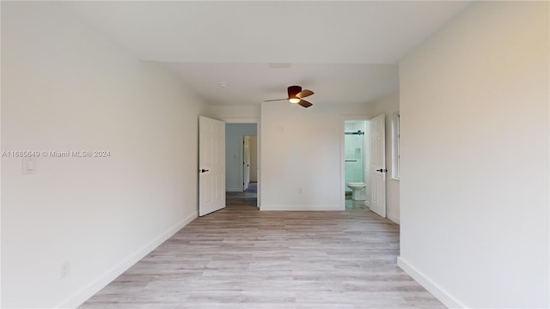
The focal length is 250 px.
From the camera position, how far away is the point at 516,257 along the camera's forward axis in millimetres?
1400

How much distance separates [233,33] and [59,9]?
48.0 inches

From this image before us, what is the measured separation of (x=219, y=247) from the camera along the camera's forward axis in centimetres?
312

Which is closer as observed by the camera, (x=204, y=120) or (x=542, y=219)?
(x=542, y=219)

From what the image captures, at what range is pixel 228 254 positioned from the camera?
9.53 ft

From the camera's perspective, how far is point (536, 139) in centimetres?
129

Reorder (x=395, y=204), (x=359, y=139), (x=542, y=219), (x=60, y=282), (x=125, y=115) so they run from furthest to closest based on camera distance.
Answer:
(x=359, y=139) → (x=395, y=204) → (x=125, y=115) → (x=60, y=282) → (x=542, y=219)

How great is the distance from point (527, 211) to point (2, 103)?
2.99 m

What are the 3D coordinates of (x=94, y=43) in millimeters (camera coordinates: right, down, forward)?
(-1523, -941, 2076)

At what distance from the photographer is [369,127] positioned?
541 cm

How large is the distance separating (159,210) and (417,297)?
2973 mm

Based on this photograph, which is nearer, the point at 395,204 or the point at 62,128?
the point at 62,128

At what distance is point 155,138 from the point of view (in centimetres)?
310

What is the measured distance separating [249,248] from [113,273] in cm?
144

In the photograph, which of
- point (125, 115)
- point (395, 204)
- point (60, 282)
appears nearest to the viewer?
point (60, 282)

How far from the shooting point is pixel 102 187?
2.16 meters

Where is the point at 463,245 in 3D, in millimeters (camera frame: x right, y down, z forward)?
(1356, 652, 1765)

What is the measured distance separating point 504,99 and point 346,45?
1.29m

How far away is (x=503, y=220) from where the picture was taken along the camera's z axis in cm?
147

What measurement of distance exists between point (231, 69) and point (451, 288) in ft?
10.4

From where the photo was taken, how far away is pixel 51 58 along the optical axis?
1.68 meters

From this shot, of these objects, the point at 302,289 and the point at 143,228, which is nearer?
the point at 302,289

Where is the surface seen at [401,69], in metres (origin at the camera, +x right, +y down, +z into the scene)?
(1.33, -0.89, 2.58)
